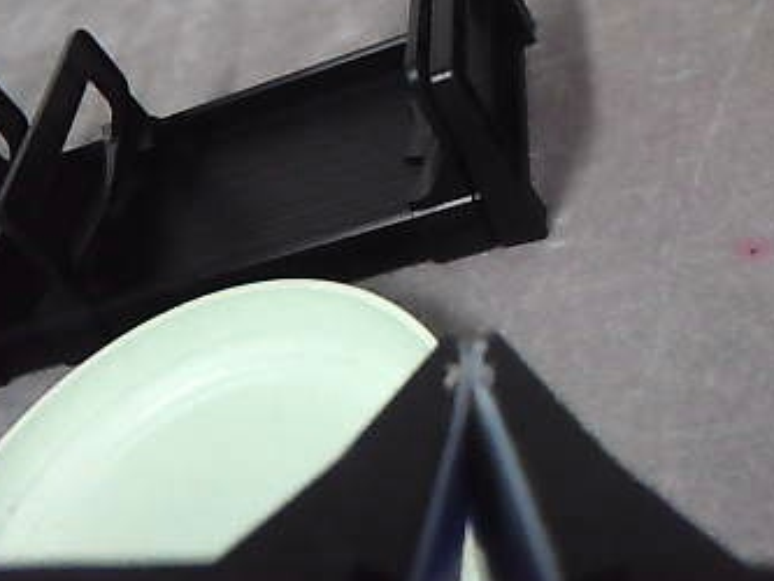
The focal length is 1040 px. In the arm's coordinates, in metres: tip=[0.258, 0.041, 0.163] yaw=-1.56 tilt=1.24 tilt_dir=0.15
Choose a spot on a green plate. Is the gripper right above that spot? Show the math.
Green plate: pixel (210, 454)
Spot straight below the gripper: below the picture
Error right in the picture ≈ -0.156 m
Error up in the picture ≈ 0.116 m
Picture right, in the arm's axes = (cos(yaw), sin(yaw)) = (cos(-1.56), sin(-1.56)) = (0.011, -1.000)
Picture up, in the arm's axes = (-sin(yaw), cos(yaw)) = (1.000, 0.011)
Move = error right × picture right + error up × picture up = -0.156 × (0.011, -1.000) + 0.116 × (1.000, 0.011) = (0.114, 0.157) m
Goal = tip + move = (0.258, 0.041) + (0.114, 0.157) = (0.372, 0.198) m
Length of the move = √(0.114² + 0.157²) = 0.194 m
Lined up (within 0.02 m)? 0.194 ≥ 0.02, so no
